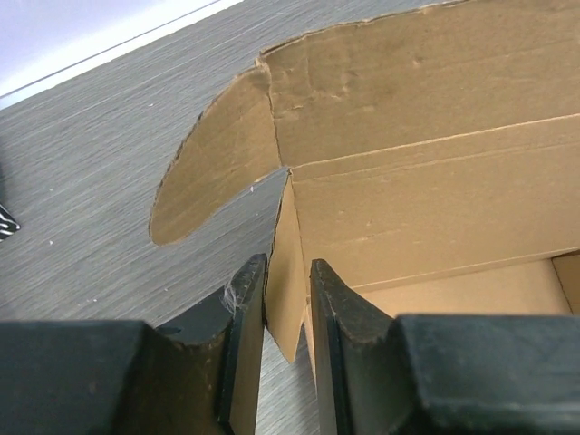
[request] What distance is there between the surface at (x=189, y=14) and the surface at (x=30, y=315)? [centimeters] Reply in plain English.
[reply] The surface at (x=30, y=315) lies at a distance from the surface at (x=189, y=14) of about 36.3 centimeters.
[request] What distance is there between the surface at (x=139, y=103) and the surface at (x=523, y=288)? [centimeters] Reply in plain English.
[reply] The surface at (x=523, y=288) lies at a distance from the surface at (x=139, y=103) of about 44.2 centimeters.
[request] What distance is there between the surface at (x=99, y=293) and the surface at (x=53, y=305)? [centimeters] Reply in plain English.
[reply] The surface at (x=53, y=305) lies at a distance from the surface at (x=99, y=293) of about 4.1 centimeters.
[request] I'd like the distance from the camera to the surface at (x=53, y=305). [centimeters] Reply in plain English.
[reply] The depth of the surface at (x=53, y=305) is 32.9 centimeters.
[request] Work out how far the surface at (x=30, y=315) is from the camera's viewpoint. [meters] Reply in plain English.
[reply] From the viewpoint of this photo, the surface at (x=30, y=315) is 0.325 meters away.
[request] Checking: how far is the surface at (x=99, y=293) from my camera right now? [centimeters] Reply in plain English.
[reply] Seen from the camera, the surface at (x=99, y=293) lies at a depth of 33.5 centimeters.
